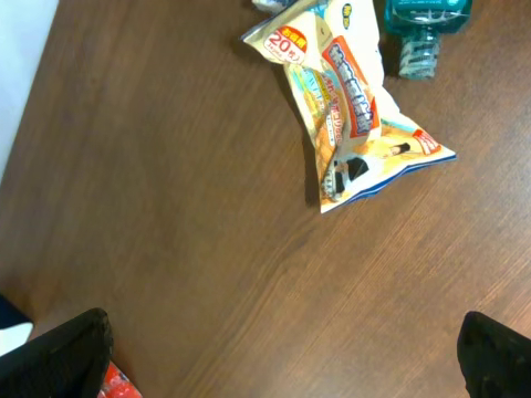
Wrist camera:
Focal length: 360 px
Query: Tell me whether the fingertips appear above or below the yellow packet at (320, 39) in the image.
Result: Below
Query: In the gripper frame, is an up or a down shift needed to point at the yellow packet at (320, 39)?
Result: Up
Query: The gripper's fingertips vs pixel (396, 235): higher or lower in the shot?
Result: Lower
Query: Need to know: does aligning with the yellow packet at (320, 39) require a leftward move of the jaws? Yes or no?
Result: No
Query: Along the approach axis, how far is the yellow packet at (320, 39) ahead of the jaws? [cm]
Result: 26.1 cm
